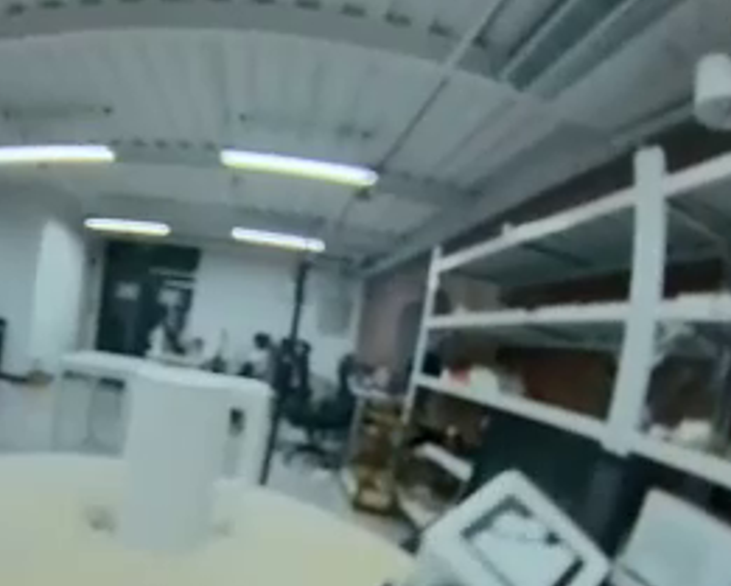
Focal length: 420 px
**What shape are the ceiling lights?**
They are long, thin and straight, like tubes.

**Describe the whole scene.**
This is a blurry view of a large indoor workspace with a pale surface in the foreground and a white upright object standing on it. Tall shelves holding assorted items line the right side, and dark office chairs and desks can be made out further back. Bright lights hang from the ceiling overhead.

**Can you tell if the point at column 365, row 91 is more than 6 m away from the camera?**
no

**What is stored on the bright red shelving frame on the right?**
The shelving frame is white rather than red, and it holds assorted items too blurry to identify.

